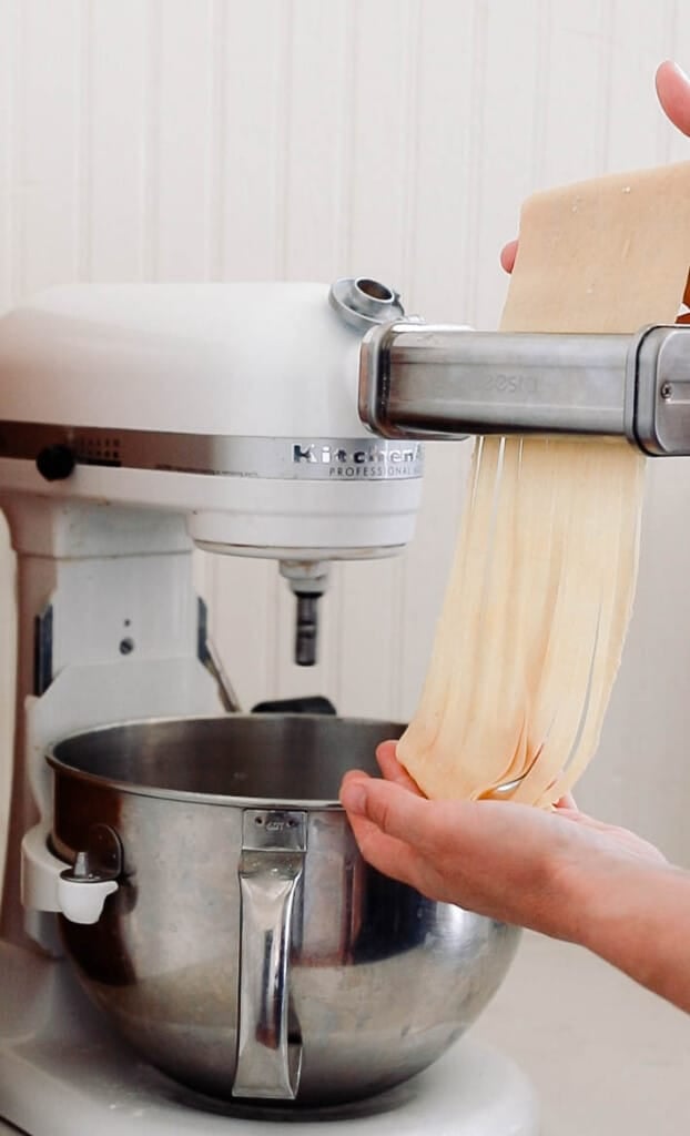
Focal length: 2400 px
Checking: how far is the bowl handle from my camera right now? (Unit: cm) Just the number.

106.0

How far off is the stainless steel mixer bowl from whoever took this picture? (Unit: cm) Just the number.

105.9

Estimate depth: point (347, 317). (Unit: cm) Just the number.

109.5

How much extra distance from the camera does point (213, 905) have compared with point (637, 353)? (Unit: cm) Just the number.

15.2

